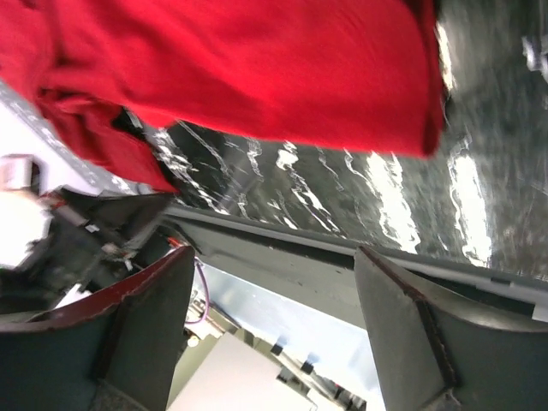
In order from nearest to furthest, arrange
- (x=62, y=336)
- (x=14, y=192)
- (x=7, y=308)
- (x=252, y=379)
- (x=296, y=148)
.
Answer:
(x=62, y=336)
(x=296, y=148)
(x=7, y=308)
(x=14, y=192)
(x=252, y=379)

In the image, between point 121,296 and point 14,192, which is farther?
point 14,192

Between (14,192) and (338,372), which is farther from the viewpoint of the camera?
(338,372)

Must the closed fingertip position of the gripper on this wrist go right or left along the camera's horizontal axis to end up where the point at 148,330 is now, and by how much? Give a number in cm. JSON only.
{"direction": "left", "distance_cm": 3.6}

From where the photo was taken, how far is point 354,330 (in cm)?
39.8

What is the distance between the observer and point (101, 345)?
72mm

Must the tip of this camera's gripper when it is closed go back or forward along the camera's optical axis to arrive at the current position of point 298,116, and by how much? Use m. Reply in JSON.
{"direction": "forward", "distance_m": 0.020}

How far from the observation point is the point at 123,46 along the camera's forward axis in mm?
194

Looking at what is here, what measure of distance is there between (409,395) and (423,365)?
0.60 inches

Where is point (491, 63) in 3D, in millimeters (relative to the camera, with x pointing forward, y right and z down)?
(109, 70, -48)

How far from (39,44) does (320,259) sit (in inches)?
11.92

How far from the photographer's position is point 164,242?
0.58m

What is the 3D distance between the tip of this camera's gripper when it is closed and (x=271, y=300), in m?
0.40

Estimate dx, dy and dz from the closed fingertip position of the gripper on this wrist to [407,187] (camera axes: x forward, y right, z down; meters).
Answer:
(0.025, 0.069, -0.030)

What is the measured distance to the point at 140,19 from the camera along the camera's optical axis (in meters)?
0.18

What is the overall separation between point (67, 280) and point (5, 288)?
0.225 feet

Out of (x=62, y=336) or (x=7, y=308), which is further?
(x=7, y=308)

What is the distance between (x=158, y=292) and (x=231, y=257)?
367 mm

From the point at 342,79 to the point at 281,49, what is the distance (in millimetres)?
28

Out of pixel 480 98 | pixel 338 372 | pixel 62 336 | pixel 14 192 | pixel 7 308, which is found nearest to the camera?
pixel 62 336

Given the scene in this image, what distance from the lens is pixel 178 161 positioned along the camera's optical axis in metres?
0.33

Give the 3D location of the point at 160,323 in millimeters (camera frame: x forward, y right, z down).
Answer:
(107, -37, 36)

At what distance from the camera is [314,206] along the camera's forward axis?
0.797 feet

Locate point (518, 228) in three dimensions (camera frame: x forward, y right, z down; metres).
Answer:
(0.152, 0.110, 0.009)

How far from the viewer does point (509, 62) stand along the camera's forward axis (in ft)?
0.35

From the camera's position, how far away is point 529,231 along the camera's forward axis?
0.15m

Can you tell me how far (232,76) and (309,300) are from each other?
11.66 inches
